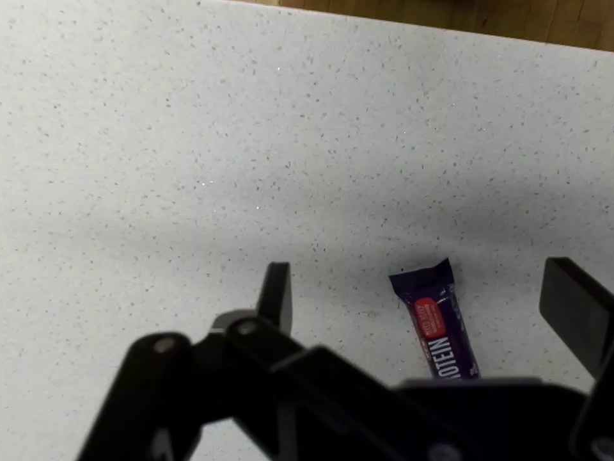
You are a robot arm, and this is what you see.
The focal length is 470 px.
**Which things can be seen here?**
A dark purple wrapped bar, a black gripper, a speckled white surface and some brown wood at the top edge.

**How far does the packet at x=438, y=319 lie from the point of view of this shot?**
From where the picture was taken, the packet at x=438, y=319 is about 37.4 cm away.

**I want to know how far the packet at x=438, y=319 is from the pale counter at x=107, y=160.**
Measured in 3D, the distance from the packet at x=438, y=319 to the pale counter at x=107, y=160 is 29.0 cm.

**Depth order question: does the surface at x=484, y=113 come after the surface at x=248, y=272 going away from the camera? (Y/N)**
N

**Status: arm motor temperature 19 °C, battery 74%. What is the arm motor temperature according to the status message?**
The arm motor temperature is 19 °C.

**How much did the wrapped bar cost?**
The photo doesn't show a price, so I can't tell.

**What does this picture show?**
A black gripper is positioned over a speckled white surface where a dark purple wrapped bar is lying.

